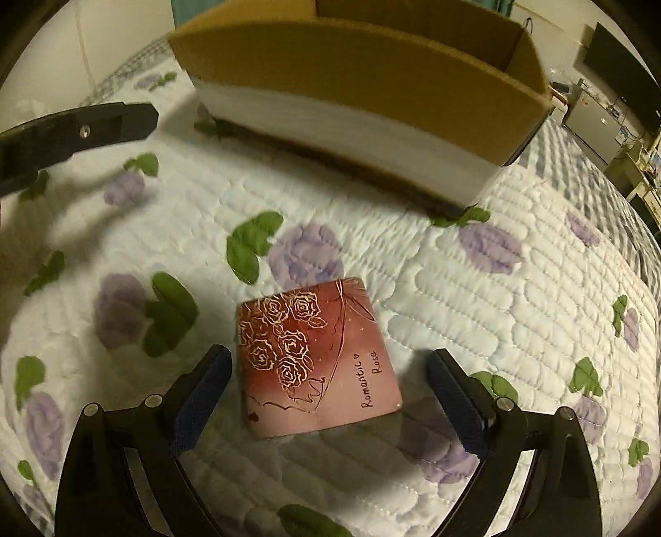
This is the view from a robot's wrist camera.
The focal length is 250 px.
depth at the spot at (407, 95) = 83 mm.
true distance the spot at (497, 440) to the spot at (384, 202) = 142 mm.
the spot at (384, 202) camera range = 155 mm.
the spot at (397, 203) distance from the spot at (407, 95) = 77 mm.
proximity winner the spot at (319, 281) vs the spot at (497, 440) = The spot at (497, 440).
